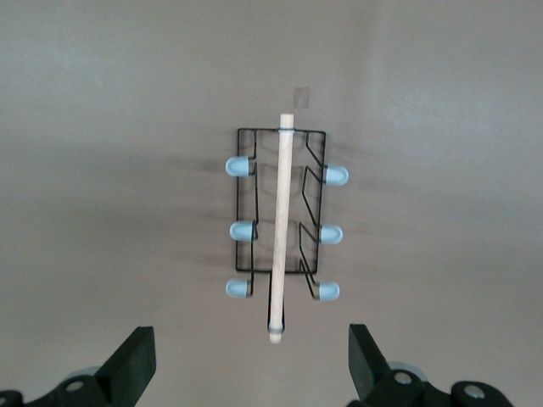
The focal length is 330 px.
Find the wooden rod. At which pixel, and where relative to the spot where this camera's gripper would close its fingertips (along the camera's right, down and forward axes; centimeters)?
[280,224], offset (1.7, -4.4, 19.0)

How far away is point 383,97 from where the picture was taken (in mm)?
482

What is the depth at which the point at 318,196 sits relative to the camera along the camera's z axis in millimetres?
514

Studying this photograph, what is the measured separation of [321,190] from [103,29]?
390 millimetres

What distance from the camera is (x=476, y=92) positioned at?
480 millimetres

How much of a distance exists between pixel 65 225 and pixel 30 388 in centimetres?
32.2

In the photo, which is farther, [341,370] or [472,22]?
[341,370]

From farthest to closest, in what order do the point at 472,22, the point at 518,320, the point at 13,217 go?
the point at 518,320, the point at 13,217, the point at 472,22

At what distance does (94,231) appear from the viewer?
20.76 inches

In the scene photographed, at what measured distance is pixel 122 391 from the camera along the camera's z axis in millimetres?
119

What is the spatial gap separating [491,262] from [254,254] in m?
0.390

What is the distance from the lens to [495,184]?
51.0cm

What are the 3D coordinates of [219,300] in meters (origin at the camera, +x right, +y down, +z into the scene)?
(-0.092, 0.157, 0.553)

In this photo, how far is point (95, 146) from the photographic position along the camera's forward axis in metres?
0.498

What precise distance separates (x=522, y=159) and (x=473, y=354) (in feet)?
1.120

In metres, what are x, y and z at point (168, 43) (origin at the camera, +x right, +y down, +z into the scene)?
(-0.151, -0.234, 0.466)

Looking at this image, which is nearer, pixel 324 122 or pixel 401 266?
pixel 324 122

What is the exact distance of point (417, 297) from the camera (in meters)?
0.551
